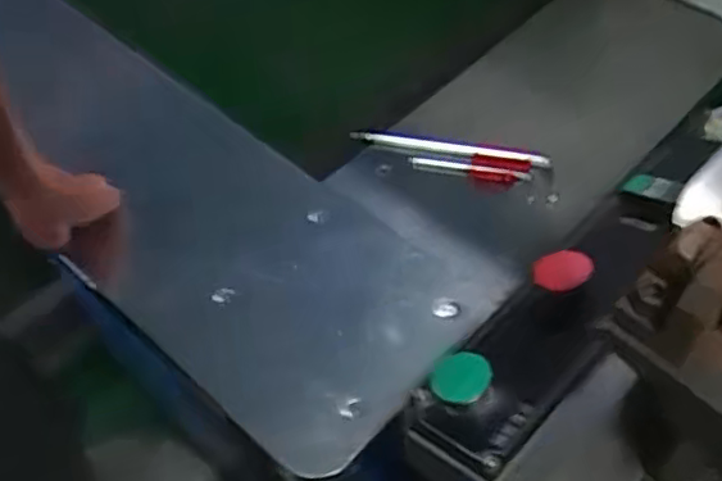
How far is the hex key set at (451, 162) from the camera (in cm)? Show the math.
Edges: (351, 138), (552, 167)
Physical size ≈ 21.6 cm
Size in the image = √((552 - 351)² + (167 - 138)²) = 203 px
Focal length ≈ 770 px
Depth = focal length · physical size / size in the image = 770 · 21.6 / 203 = 81.9 cm
